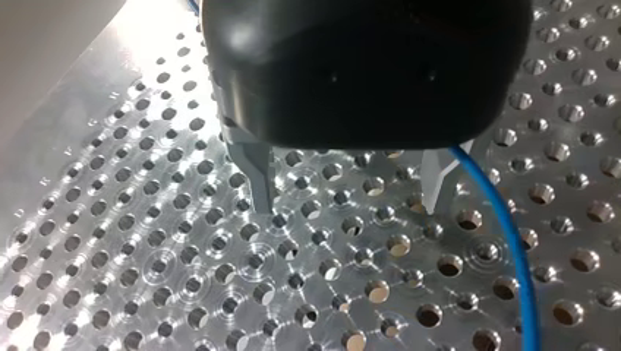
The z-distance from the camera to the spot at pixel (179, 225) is 203 millimeters.
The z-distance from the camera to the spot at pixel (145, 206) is 213 millimeters.
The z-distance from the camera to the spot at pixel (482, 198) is 174 millimeters.
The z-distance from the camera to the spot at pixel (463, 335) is 153 millimeters.
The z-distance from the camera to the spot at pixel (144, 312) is 187 millimeters.
